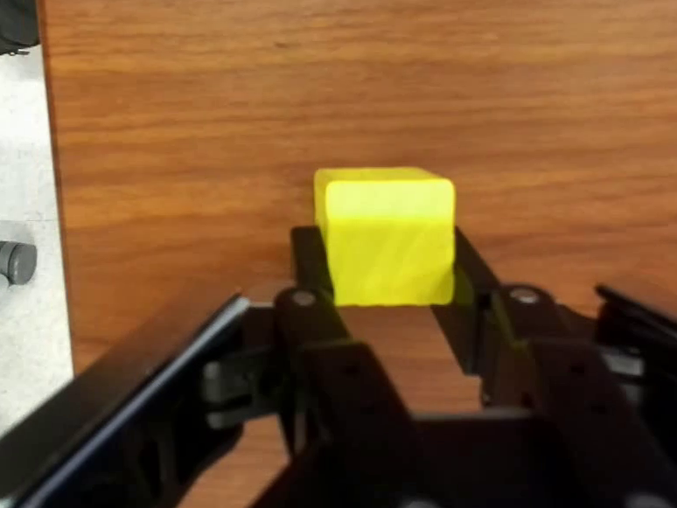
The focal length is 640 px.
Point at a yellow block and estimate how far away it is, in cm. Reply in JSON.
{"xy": [383, 207], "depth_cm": 15.4}
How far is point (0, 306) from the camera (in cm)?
105.8
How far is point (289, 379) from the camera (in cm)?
11.5
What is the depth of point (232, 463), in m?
0.22
